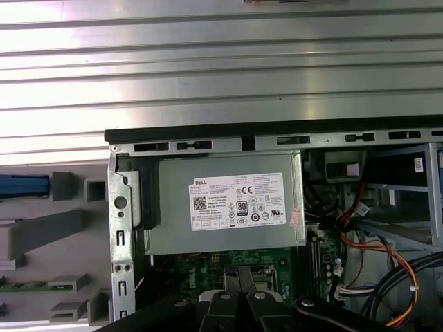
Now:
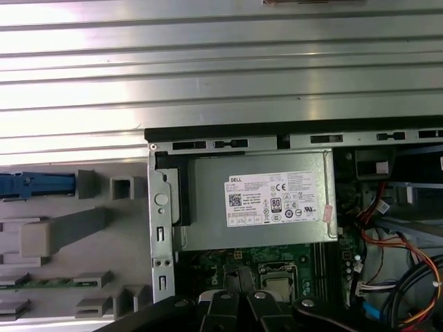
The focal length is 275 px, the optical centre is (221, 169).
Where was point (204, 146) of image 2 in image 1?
[167, 148]
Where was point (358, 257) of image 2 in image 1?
[338, 260]
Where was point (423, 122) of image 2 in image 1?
[395, 122]
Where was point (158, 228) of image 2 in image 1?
[118, 232]
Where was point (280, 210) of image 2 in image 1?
[246, 214]
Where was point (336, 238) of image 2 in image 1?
[303, 243]
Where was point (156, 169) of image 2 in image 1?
[117, 171]
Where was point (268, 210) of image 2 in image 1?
[234, 214]
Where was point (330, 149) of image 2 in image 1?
[298, 150]
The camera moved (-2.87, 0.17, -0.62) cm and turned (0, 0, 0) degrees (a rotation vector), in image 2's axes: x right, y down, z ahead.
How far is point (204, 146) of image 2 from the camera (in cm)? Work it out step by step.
Match in image 1: (167, 148)
Lens distortion: small
With the camera's turn undone = (167, 148) rotated by (0, 0, 0) degrees = (167, 148)
Disparity in x = 167 − 204 = -37 px
Pixels from centre = 167 − 221 = -54 px
Depth = (focal length × move right − pixels from centre × move ahead) ÷ disparity = (275 × (-2.87) − (-54) × (-0.62)) ÷ (-37) = (-789.25 − 33.48) ÷ (-37) = -822.73 ÷ (-37) = 22.2 cm
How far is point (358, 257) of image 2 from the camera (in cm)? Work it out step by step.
Match in image 1: (338, 260)
Lens distortion: small
With the camera's turn undone = (338, 260) rotated by (0, 0, 0) degrees = (338, 260)
Disparity in x = 338 − 358 = -20 px
Pixels from centre = 338 − 221 = 117 px
Depth = (focal length × move right − pixels from centre × move ahead) ÷ disparity = (275 × (-2.87) − 117 × (-0.62)) ÷ (-20) = (-789.25 − (-72.54)) ÷ (-20) = -716.71 ÷ (-20) = 35.8 cm
